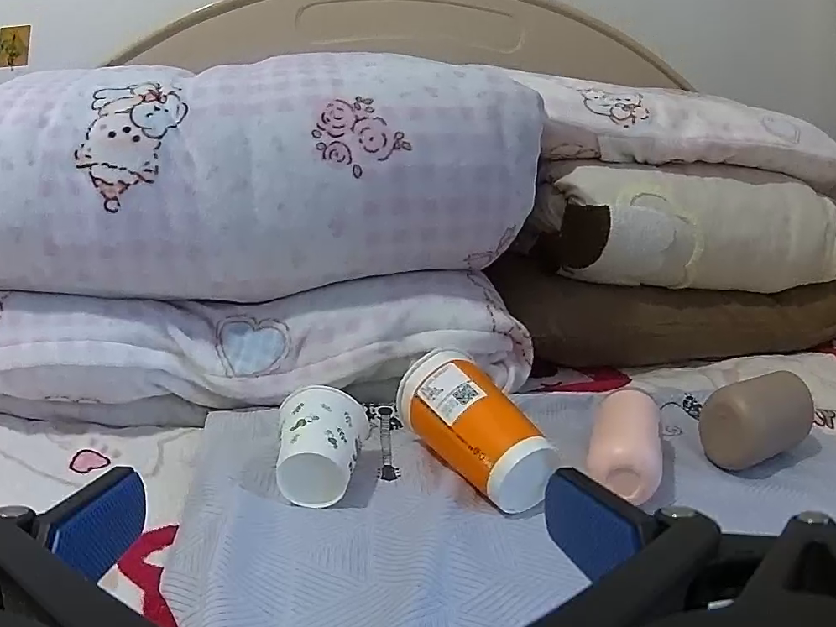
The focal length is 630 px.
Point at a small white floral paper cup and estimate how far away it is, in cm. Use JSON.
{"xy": [319, 445], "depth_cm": 44.3}
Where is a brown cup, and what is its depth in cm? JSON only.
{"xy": [757, 418], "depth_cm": 43.3}
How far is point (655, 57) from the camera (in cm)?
101.0
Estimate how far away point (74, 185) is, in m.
0.507
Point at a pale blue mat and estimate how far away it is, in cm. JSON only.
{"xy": [382, 556], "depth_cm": 39.4}
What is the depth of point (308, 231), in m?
0.544
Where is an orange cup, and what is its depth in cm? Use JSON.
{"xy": [474, 428], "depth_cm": 45.0}
